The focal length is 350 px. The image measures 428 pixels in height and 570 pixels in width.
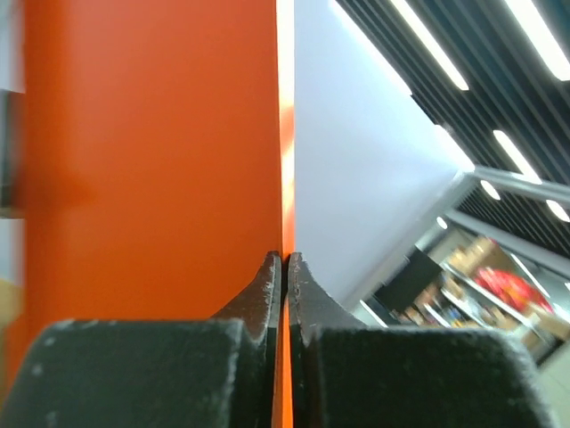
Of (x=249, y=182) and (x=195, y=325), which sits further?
(x=249, y=182)

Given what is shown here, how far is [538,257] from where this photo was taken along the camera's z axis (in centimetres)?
381.3

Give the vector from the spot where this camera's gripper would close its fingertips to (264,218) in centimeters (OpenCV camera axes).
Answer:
(-0.9, -1.5, 2.0)

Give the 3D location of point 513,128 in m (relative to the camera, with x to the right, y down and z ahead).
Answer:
(1.663, -0.615, 2.519)

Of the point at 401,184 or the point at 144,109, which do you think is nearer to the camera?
the point at 144,109

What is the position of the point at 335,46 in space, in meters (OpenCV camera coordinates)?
(0.106, -0.366, 0.763)

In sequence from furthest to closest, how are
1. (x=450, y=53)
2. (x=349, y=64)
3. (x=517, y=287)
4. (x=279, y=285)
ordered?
(x=517, y=287), (x=450, y=53), (x=349, y=64), (x=279, y=285)

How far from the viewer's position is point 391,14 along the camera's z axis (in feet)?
7.86

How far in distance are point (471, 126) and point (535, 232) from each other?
1.72 metres

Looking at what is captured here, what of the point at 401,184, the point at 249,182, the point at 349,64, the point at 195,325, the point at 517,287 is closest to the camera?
the point at 195,325

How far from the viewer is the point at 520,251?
3946mm

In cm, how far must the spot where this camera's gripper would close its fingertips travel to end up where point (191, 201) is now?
6.6

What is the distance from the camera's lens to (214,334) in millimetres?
33

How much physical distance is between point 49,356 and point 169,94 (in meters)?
0.18

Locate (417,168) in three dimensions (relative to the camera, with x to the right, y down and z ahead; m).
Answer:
(0.337, -0.116, 0.897)

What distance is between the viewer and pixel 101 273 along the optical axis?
0.21 metres

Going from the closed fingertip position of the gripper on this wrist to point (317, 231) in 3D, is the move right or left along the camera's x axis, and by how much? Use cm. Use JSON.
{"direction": "right", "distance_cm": 7.5}

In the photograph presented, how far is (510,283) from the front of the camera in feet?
12.01

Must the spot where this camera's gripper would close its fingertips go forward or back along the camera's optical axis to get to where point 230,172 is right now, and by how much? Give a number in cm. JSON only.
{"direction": "forward", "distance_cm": 2.7}

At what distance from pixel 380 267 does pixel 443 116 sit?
2718 millimetres

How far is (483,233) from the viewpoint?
434.4 cm

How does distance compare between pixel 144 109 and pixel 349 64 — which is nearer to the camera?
pixel 144 109

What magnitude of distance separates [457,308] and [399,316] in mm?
3154

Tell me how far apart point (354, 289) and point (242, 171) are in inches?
31.53

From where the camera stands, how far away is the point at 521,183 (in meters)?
0.77

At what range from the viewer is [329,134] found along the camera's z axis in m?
0.80

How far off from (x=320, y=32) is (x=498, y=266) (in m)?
4.13
